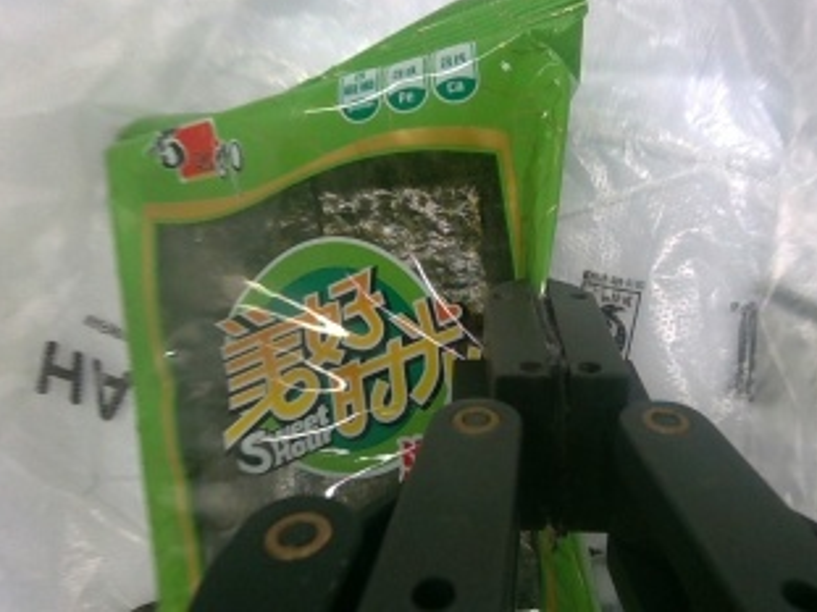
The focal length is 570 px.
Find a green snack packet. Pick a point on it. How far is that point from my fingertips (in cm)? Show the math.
Where the fingertips would meet: at (532, 340), depth ≈ 11.2 cm
Green snack packet: at (332, 208), depth ≈ 11.1 cm
Ahead = object depth - fingertip depth = 11.1 - 11.2 = -0.1 cm
Right of the fingertips ≈ -3.9 cm
Down from the fingertips ≈ -2.6 cm
Total distance = sqrt(ahead^2 + right^2 + down^2) = sqrt((-0.1)^2 + (-3.9)^2 + (-2.6)^2) = 4.7 cm
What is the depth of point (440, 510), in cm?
5.7
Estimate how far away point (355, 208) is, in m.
0.111
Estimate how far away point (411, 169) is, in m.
0.109
